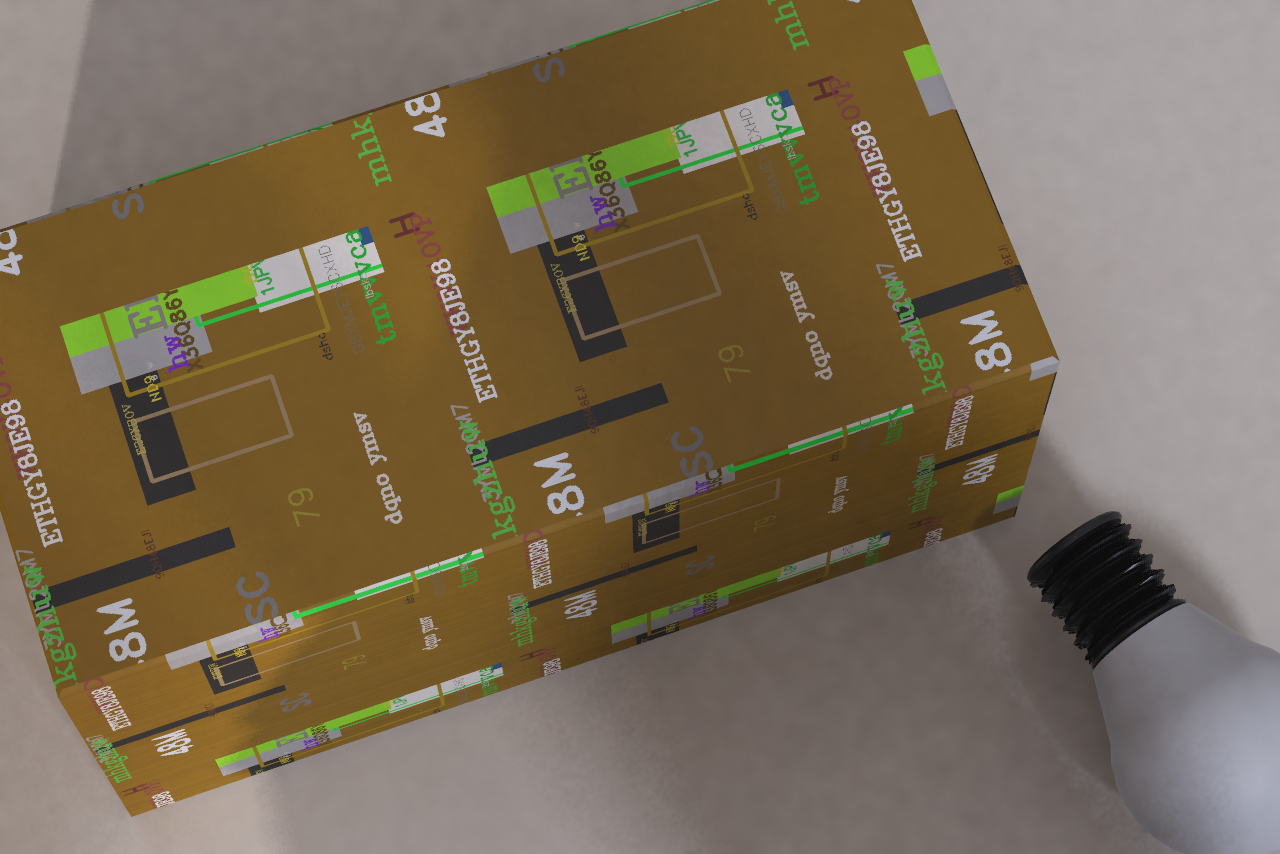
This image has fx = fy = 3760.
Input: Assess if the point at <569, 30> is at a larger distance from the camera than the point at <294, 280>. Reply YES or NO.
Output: YES
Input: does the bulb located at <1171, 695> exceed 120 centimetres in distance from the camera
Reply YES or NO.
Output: NO
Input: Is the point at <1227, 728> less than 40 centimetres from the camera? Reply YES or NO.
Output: NO
